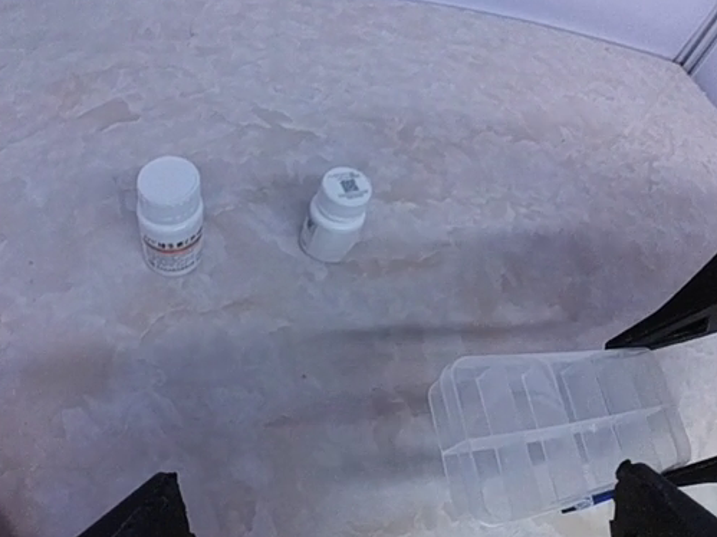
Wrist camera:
Would nudging the camera leftward bring the bottle at (x=170, y=207) closer to the middle of the view? Yes
Sweeping your eyes across from the left edge, would the bottle at (x=170, y=207) be seen before or after the midpoint? Before
